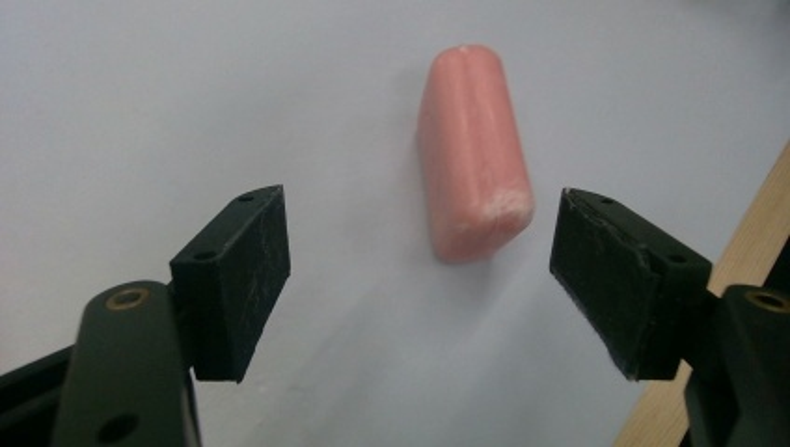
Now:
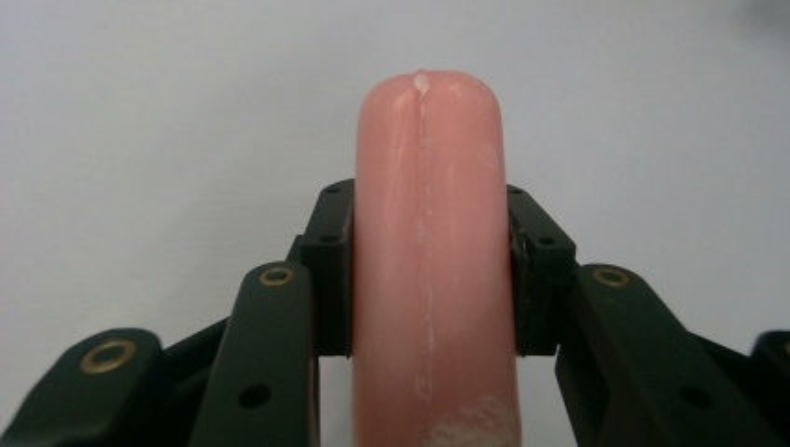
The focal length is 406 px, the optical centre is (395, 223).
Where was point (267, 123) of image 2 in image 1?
[317, 62]
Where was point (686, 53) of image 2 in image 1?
[645, 19]
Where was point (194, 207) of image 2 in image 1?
[262, 122]
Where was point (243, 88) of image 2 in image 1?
[296, 35]
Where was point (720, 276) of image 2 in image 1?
[670, 181]
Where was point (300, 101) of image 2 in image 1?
[343, 46]
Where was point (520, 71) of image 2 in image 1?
[516, 28]
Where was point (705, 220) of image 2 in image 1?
[659, 141]
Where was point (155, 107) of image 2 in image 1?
[226, 47]
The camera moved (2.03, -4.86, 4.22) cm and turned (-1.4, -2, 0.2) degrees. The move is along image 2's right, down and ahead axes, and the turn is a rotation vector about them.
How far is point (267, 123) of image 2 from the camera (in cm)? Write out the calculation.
In image 1: (317, 62)
Lens distortion: small
With the camera's turn undone = (317, 62) rotated by (1.4, 2, -0.2) degrees = (330, 52)
Shift in y = 52 − 123 = -71 px
Pixels from centre = 52 − 223 = -171 px
Depth = (focal length × move down − pixels from centre × move ahead) ÷ shift = (406 × (-4.86) − (-171) × 4.22) ÷ (-71) = (-1973.16 − (-721.62)) ÷ (-71) = -1251.54 ÷ (-71) = 17.6 cm
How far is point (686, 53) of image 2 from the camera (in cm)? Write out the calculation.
In image 1: (645, 19)
Lens distortion: small
With the camera's turn undone = (645, 19) rotated by (1.4, 2, -0.2) degrees = (668, 1)
Shift in y = 1 − 53 = -52 px
Pixels from centre = 1 − 223 = -222 px
Depth = (focal length × move down − pixels from centre × move ahead) ÷ shift = (406 × (-4.86) − (-222) × 4.22) ÷ (-52) = (-1973.16 − (-936.84)) ÷ (-52) = -1036.32 ÷ (-52) = 19.9 cm
